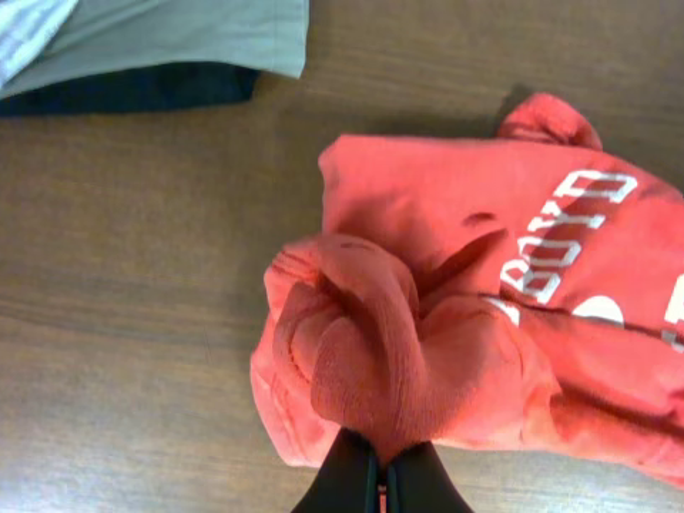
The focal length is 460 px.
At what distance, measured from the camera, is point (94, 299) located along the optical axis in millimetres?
298

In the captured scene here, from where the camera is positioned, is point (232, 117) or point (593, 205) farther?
point (232, 117)

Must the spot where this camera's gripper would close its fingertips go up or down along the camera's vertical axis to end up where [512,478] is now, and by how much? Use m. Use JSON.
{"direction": "down", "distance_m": 0.103}

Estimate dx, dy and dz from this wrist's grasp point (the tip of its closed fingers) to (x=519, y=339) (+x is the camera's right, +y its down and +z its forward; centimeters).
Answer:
(9.4, 1.4, 16.4)

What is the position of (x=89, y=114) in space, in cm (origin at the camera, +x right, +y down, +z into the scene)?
(-15.9, -9.0, 30.9)

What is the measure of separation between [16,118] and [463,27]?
294 mm

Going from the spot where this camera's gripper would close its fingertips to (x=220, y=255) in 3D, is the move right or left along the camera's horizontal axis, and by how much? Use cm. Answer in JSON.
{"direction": "left", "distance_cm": 8.4}

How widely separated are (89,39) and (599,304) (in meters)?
0.336

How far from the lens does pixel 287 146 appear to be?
0.990 ft

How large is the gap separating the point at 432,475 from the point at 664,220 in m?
0.283

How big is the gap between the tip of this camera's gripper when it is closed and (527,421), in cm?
20.2

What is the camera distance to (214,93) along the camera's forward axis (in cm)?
28.5

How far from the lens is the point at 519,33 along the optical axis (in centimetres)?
30.2

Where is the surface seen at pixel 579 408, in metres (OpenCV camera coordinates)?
(0.141, 0.090, 0.261)

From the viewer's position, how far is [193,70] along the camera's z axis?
0.903ft

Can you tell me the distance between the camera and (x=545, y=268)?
26.9cm

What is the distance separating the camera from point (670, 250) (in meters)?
0.268

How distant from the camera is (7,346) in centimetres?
29.7

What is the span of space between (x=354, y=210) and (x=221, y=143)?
10.2 cm

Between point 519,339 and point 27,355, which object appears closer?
point 519,339

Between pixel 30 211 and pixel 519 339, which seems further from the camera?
pixel 30 211

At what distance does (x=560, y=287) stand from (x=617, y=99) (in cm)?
13.9

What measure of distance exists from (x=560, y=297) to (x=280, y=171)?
0.627 feet

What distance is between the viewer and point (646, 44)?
29.7 cm

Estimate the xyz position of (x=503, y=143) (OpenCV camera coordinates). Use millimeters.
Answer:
(96, -67, 267)
